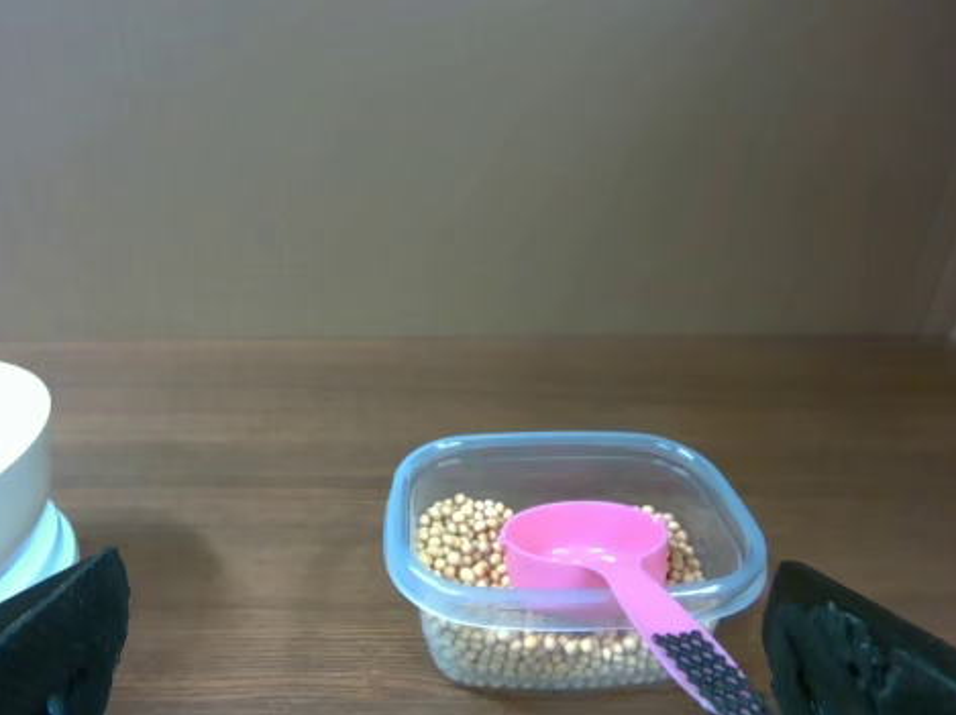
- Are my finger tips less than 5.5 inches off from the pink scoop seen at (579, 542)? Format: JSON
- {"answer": false}
